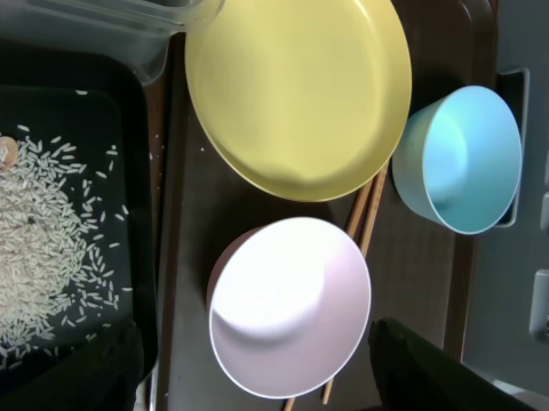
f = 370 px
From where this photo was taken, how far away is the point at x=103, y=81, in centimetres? 21.0 centimetres
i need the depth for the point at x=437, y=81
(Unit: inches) 13.7 inches
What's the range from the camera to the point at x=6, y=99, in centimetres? 19.8 centimetres
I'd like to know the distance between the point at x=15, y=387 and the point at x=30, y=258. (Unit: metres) 0.078 metres
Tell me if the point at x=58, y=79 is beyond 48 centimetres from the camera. nope
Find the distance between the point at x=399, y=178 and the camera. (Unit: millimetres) 319 millimetres
